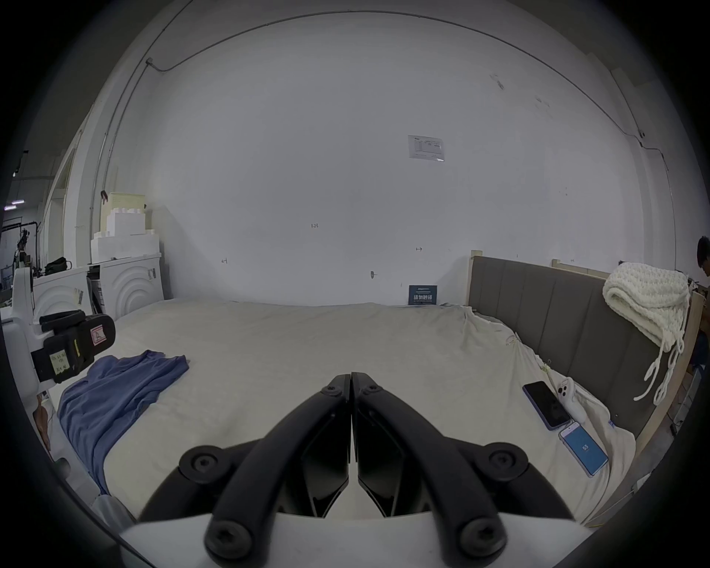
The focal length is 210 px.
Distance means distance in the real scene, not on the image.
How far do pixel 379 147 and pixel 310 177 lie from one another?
1.486 ft

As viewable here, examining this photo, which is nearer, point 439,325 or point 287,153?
point 439,325

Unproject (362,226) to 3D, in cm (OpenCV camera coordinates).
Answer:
(4.2, -33.2, 116.9)

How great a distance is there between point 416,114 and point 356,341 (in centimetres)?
136.4

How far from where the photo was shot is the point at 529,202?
1.073m

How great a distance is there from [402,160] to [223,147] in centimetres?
122.7

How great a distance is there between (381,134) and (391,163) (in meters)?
0.203

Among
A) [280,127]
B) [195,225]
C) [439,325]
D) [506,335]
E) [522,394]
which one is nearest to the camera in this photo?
[522,394]

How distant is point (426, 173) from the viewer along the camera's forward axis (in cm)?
109.2

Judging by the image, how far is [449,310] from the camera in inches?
41.00

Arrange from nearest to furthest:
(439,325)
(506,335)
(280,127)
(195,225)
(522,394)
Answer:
(522,394) → (506,335) → (439,325) → (280,127) → (195,225)

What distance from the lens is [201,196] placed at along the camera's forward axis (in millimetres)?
1153

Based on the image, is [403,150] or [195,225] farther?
[195,225]

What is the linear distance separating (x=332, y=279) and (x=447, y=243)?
2.346 ft

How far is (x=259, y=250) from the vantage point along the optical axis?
1215mm

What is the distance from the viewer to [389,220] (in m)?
1.157

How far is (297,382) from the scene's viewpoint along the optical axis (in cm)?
49.3

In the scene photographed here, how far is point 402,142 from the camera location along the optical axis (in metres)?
1.058

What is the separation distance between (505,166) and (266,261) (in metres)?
1.711

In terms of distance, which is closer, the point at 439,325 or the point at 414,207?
the point at 439,325

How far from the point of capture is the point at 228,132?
1.055 m

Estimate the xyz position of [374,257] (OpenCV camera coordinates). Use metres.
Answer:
(0.110, -0.158, 1.200)

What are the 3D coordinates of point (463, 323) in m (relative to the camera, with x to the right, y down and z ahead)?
(0.469, 0.169, 0.822)
